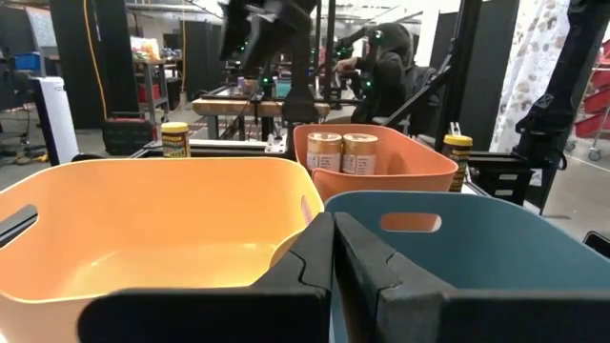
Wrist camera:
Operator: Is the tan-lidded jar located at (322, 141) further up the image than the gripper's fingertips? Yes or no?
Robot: yes
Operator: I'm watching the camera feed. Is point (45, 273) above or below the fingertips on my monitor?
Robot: below
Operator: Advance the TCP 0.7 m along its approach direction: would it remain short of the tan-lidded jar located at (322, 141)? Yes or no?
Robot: no
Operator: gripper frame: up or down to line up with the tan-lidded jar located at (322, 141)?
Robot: down
